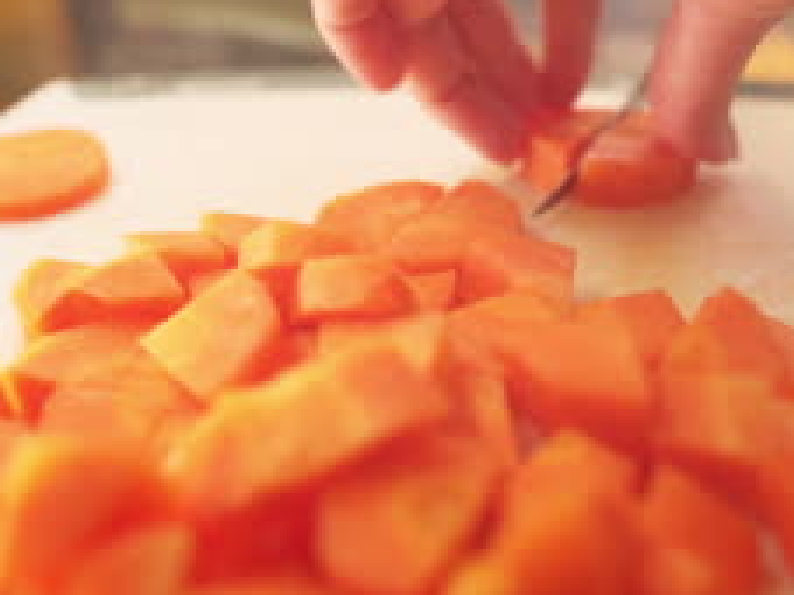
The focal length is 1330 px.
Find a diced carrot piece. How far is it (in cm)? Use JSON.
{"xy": [306, 425], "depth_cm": 19.6}
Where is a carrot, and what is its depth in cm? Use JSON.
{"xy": [26, 173], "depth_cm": 29.5}
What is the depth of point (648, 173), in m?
0.280
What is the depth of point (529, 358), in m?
0.223
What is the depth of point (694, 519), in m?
0.197
